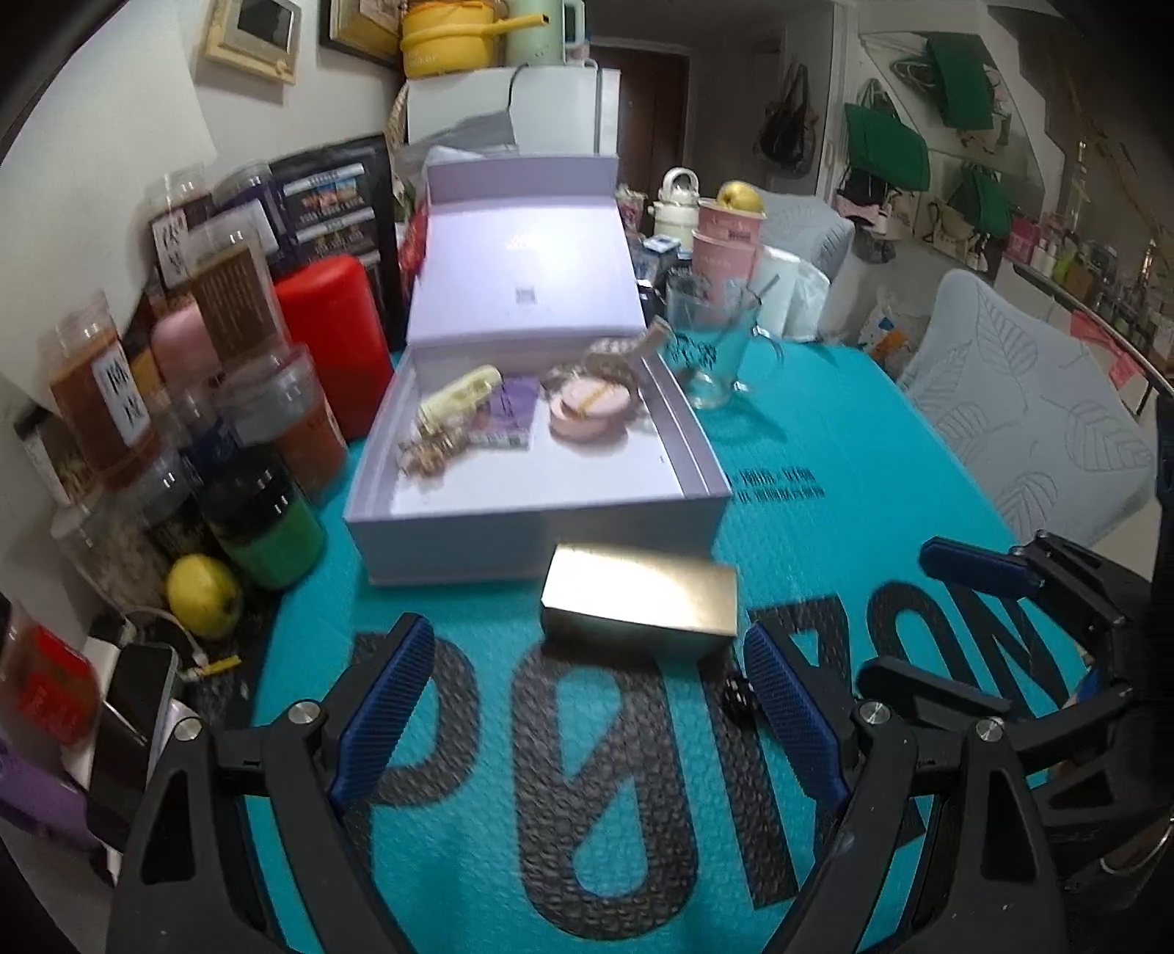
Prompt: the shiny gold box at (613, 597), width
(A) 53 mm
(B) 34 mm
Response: (A) 53 mm

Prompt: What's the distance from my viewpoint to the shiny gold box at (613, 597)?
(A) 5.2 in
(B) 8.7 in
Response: (B) 8.7 in

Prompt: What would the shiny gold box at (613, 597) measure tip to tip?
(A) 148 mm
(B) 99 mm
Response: (B) 99 mm

